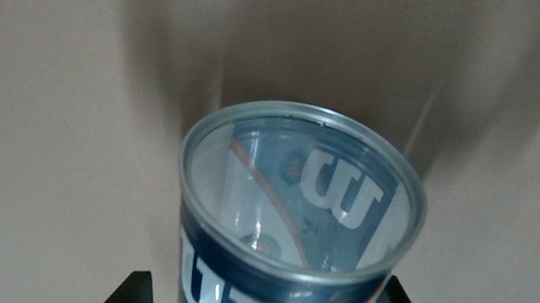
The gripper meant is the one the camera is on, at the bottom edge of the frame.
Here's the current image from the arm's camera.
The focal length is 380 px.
**Question:** The distance from the gripper fingertips to the can at pixel (302, 211) is what, in cm?
**Answer:** 4.1cm.

